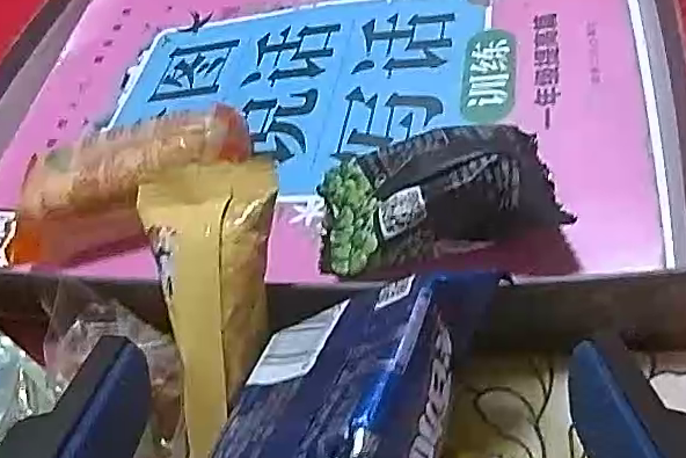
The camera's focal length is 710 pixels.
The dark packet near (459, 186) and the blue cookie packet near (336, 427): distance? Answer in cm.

Looks like 8.7 cm.

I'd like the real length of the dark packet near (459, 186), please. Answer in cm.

That's around 6.9 cm.

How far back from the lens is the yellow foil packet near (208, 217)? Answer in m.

Its depth is about 0.170 m.

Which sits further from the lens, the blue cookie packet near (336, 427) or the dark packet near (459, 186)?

The dark packet.

